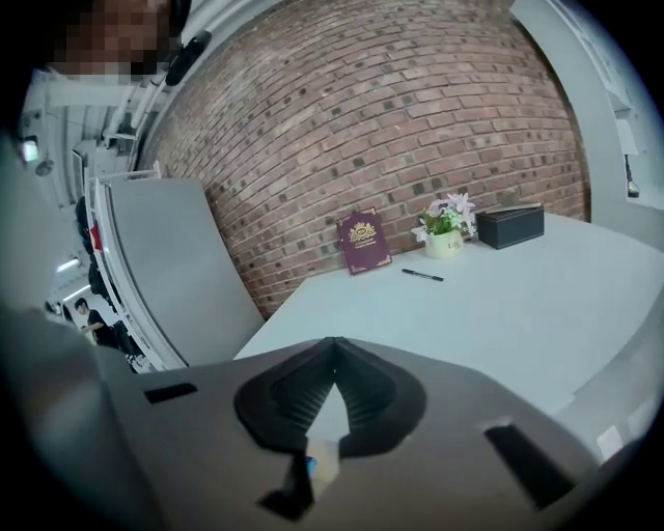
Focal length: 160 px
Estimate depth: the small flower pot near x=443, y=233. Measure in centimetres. 41.7 cm.
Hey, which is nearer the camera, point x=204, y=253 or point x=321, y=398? Point x=321, y=398.
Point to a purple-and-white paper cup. I don't see the purple-and-white paper cup anywhere in the frame.
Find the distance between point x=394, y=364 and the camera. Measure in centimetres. 6.6 cm.
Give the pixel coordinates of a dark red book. x=363, y=240
